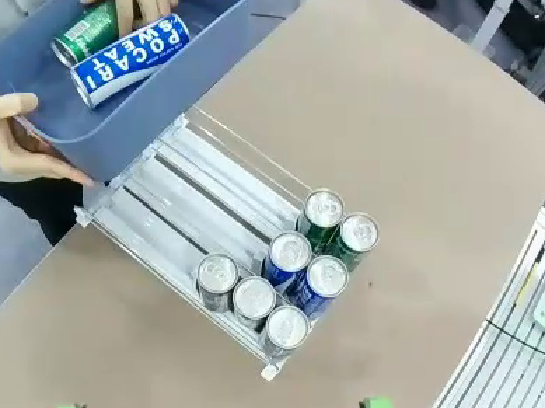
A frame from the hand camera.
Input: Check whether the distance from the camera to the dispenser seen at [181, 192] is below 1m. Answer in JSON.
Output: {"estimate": true}
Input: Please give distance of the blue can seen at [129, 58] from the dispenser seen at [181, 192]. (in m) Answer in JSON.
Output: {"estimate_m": 0.290}
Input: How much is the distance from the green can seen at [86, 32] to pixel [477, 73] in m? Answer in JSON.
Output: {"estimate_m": 0.762}
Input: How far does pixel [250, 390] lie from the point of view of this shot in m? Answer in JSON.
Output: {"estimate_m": 0.668}
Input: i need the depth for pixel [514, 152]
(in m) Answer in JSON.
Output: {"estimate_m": 0.887}
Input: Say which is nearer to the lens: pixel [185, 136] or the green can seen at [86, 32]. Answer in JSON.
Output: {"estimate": "green can seen at [86, 32]"}
